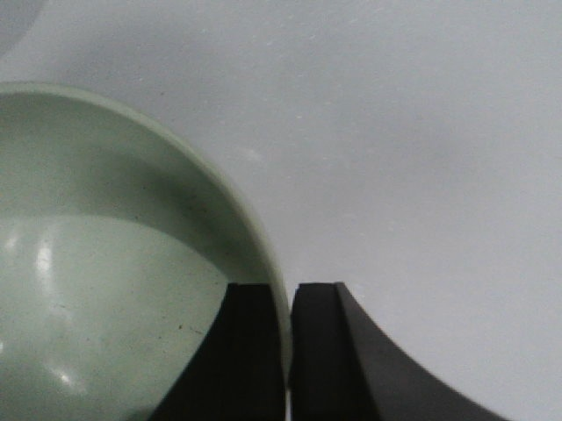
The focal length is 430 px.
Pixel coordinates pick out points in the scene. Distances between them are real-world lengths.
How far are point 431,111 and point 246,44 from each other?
86 millimetres

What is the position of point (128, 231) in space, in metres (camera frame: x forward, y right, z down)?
(0.153, -0.053, 0.011)

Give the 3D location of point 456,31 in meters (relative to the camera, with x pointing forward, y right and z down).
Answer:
(0.186, 0.076, -0.072)

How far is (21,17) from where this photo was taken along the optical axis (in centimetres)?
19.7

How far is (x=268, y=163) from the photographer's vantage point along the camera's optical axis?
19.4 cm

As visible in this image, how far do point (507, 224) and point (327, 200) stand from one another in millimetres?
78

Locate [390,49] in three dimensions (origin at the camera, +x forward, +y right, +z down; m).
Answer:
(0.188, 0.049, -0.065)

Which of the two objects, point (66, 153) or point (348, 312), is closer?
point (348, 312)

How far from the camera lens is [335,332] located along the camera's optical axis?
3.68 inches

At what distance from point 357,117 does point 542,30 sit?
84 mm

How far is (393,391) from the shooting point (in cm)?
7.0

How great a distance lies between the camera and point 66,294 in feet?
0.499

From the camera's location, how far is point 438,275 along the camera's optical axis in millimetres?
191

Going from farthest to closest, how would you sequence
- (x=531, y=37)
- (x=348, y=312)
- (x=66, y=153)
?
(x=531, y=37), (x=66, y=153), (x=348, y=312)

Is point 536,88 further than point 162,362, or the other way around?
point 536,88

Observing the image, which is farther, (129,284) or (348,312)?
(129,284)

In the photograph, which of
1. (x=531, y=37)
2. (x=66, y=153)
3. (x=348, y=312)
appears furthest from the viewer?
(x=531, y=37)

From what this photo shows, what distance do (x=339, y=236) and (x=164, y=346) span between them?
0.086 m

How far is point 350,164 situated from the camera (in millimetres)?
191

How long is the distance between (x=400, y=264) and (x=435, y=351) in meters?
0.041

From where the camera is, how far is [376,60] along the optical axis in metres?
0.189

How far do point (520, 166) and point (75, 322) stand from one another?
18.6 centimetres

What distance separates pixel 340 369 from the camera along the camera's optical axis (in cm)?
8.3
